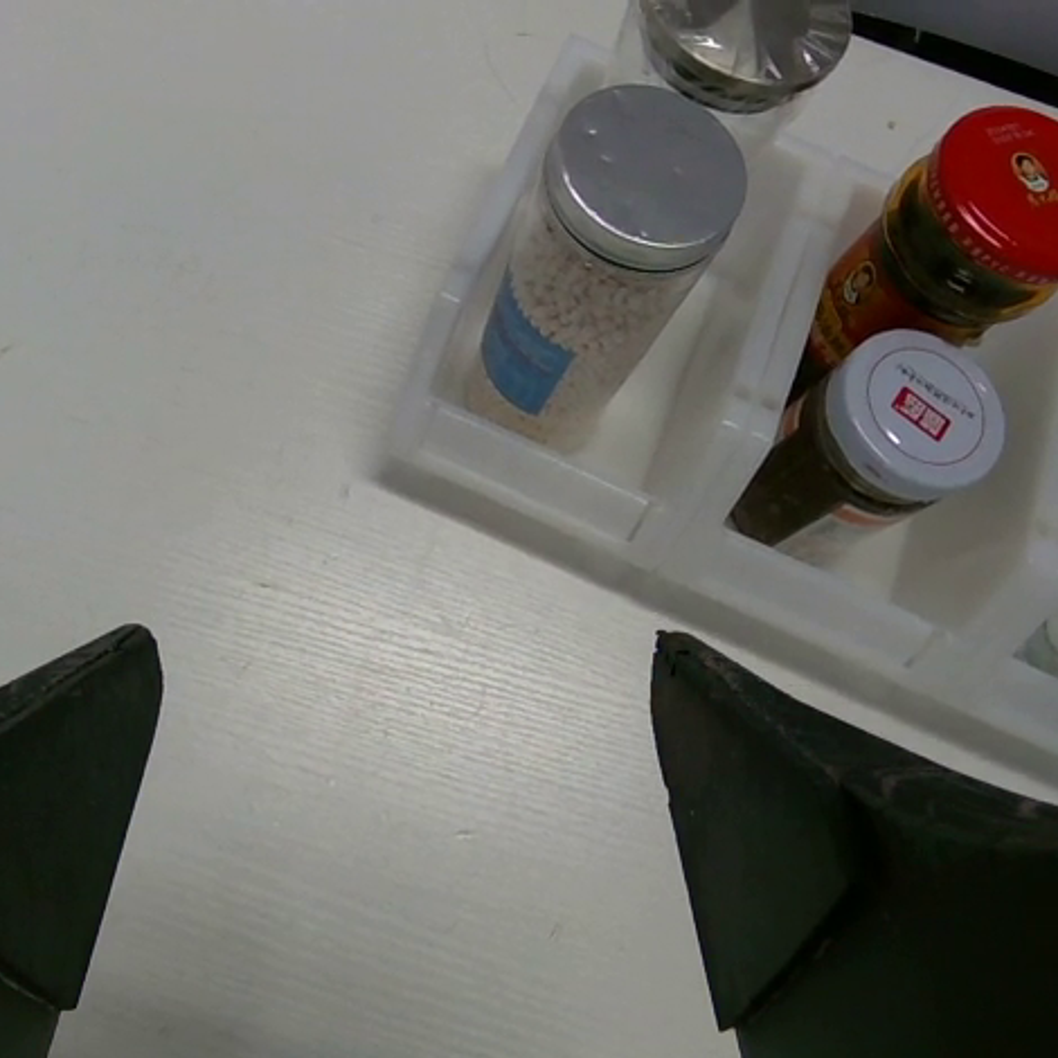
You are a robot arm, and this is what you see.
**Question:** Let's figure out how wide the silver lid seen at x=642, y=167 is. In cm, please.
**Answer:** That'd be about 5.5 cm.

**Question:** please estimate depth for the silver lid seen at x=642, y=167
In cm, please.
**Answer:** About 24.7 cm from the camera.

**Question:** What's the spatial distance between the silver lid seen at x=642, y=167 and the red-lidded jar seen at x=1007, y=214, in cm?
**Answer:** Just about 12.9 cm.

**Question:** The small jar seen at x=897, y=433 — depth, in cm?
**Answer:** It's 29.5 cm away.

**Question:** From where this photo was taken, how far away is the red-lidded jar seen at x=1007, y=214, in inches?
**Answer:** The camera is 11.0 in from the red-lidded jar seen at x=1007, y=214.

